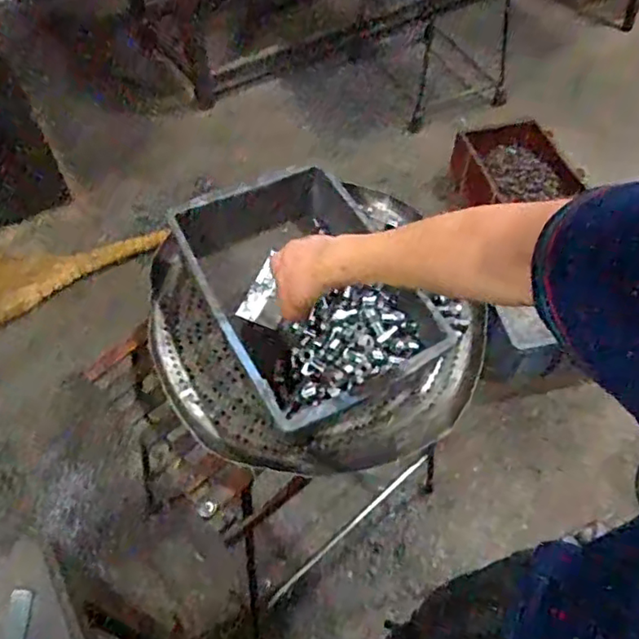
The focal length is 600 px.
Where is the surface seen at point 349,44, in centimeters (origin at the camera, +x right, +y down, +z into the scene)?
(9.9, -91.3, 199.7)

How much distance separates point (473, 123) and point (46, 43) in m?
1.315

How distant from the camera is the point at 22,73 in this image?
5.008 ft

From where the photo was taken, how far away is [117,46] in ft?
6.406

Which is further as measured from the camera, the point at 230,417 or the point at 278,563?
the point at 278,563

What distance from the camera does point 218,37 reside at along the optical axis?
1969 mm

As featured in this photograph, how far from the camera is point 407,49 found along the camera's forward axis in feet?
6.567

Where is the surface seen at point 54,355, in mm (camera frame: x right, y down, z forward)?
(-639, 87, 1449)

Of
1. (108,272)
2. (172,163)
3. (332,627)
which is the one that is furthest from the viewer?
(172,163)

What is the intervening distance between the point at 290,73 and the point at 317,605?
1646 millimetres

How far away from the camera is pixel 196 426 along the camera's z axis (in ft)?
2.036

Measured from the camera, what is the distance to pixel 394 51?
200.0 cm

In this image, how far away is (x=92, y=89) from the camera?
5.259 ft

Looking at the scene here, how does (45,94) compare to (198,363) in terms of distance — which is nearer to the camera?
(198,363)

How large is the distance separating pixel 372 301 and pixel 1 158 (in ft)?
4.328

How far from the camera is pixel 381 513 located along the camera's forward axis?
1.207 metres

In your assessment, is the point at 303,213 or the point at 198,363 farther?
the point at 303,213

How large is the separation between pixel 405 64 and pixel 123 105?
93.3 centimetres

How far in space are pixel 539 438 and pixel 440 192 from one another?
76.1 centimetres

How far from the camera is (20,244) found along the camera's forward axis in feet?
5.225

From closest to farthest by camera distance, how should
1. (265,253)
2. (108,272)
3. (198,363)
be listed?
(198,363) → (265,253) → (108,272)

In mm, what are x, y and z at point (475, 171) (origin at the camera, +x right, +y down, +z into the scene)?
(427, -404, 1644)

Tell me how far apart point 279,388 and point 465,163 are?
3.880 feet
